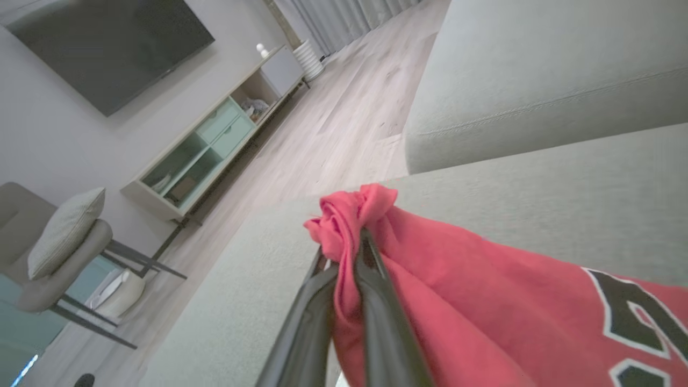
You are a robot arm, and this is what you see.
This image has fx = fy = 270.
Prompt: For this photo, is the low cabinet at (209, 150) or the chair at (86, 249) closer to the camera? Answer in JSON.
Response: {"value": "chair"}

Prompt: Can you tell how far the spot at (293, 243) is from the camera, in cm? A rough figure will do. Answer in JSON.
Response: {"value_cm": 41}

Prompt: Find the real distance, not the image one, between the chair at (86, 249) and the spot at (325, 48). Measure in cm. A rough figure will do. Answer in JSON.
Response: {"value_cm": 348}

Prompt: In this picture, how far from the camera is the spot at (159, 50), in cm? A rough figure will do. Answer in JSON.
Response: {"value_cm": 197}

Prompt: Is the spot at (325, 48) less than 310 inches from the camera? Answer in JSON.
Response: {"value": true}

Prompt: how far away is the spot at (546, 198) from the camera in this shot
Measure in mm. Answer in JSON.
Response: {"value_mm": 231}

